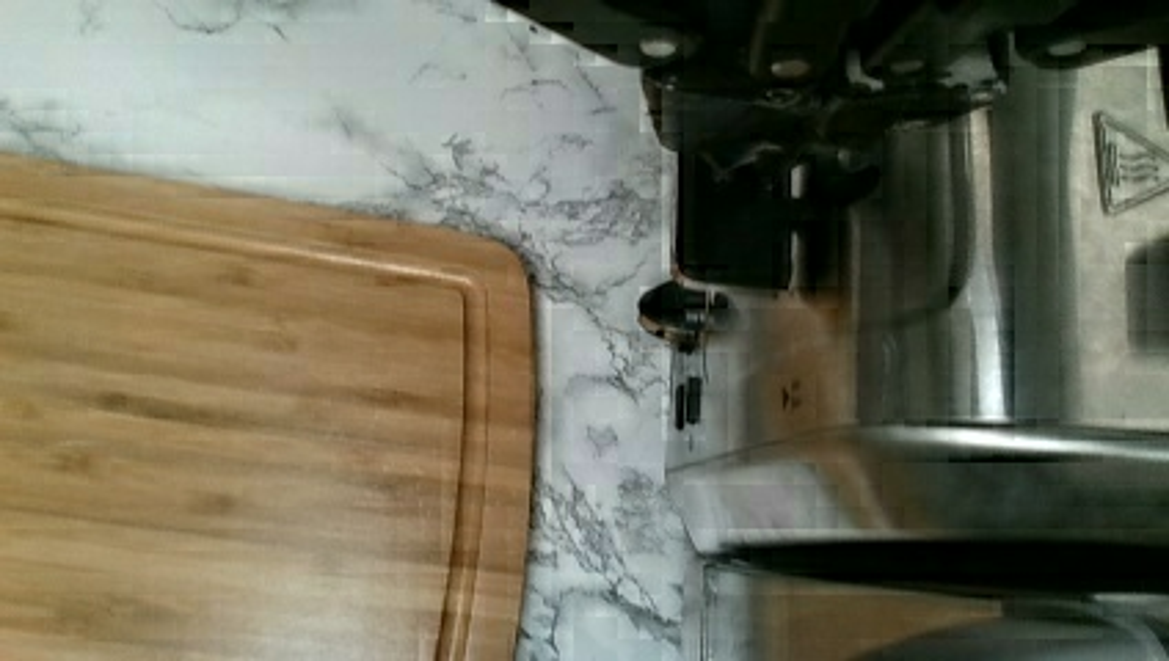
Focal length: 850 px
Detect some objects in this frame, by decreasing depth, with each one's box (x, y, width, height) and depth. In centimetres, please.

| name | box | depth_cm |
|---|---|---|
| wooden cutting board | [0, 157, 532, 504] | 29.7 |
| stainless steel toaster | [667, 55, 502, 499] | 16.7 |

